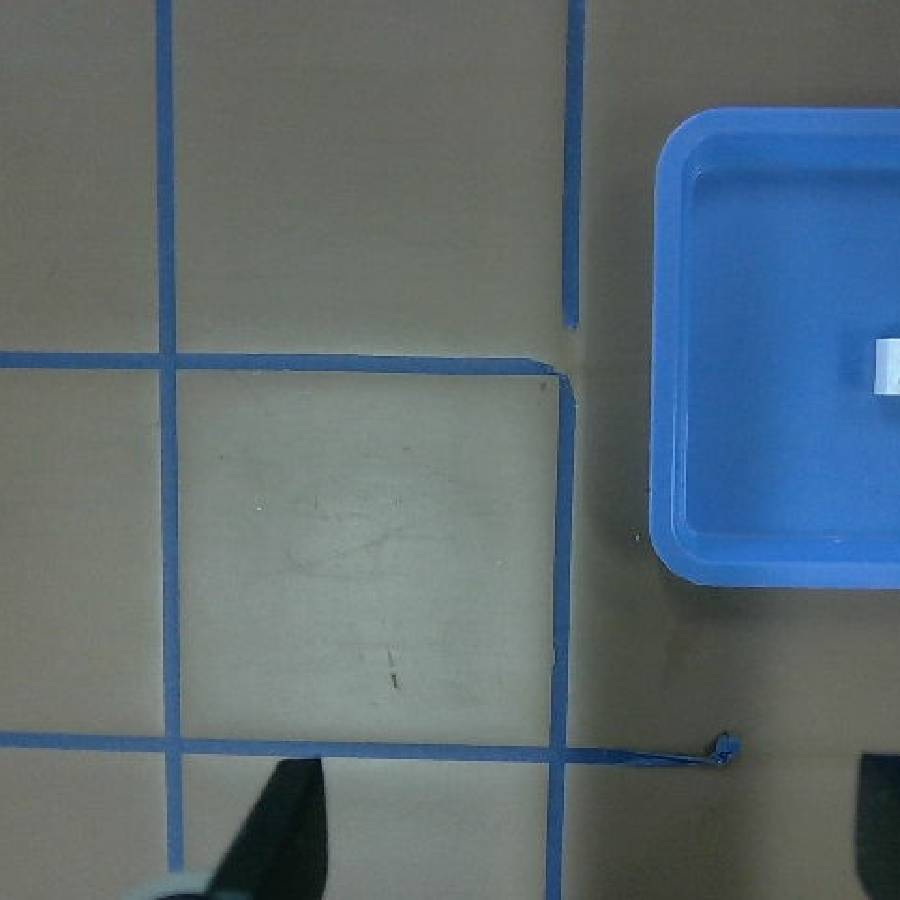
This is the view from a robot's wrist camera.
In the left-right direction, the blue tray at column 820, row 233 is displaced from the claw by 6.1 in right.
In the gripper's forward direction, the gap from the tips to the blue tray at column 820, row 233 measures 14.4 in.
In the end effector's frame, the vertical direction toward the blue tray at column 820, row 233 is up.
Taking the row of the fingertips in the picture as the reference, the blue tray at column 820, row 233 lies above it.
